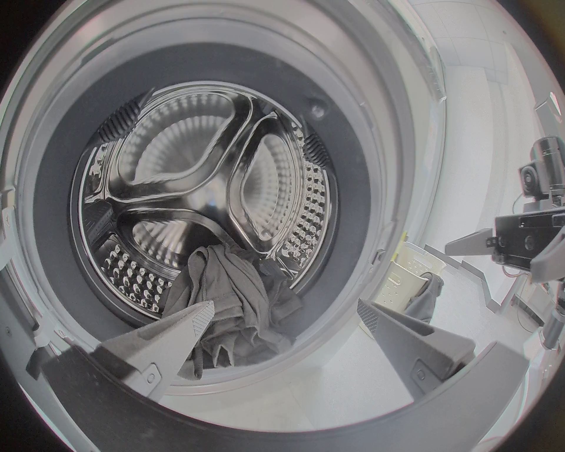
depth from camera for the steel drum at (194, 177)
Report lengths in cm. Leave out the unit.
28.4
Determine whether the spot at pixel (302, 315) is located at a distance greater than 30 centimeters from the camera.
no
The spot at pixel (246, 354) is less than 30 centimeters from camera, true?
yes
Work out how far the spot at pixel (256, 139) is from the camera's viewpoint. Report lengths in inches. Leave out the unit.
13.1
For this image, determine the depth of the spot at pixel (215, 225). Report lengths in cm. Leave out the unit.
34.8
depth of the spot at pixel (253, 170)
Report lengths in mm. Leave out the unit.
361
